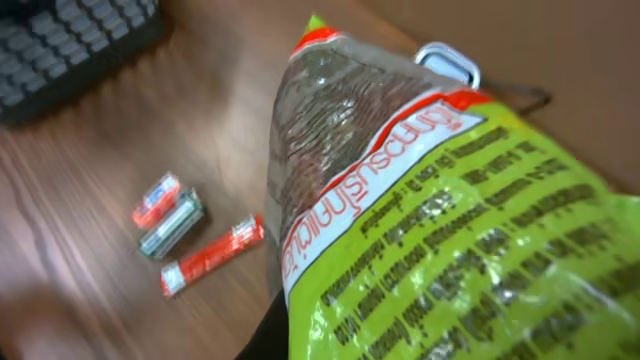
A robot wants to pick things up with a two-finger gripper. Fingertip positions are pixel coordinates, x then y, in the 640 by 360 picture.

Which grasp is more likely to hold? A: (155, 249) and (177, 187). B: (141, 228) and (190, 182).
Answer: B

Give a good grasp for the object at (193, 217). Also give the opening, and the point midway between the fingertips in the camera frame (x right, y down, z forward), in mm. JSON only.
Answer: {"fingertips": [[140, 228], [192, 184]], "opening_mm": 89, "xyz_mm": [-204, 37, 440]}

